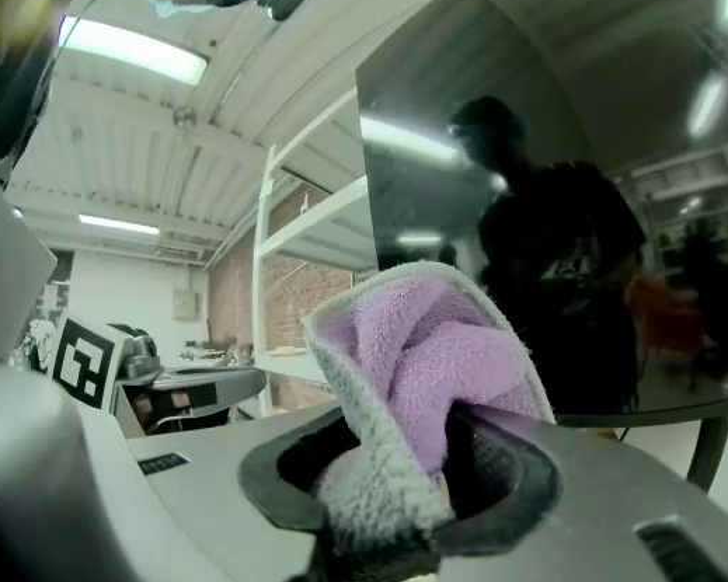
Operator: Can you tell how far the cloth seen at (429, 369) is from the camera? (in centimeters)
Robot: Roughly 7.8 cm from the viewpoint.
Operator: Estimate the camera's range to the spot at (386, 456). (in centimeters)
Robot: The camera is 5.9 cm from the spot at (386, 456).
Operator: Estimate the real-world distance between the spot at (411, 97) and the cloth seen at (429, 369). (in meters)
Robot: Straight line: 0.386 m.
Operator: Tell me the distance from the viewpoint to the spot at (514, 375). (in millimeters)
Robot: 75 mm from the camera.
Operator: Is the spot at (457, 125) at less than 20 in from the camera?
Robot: Yep
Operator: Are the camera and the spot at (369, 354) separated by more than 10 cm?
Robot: Nope
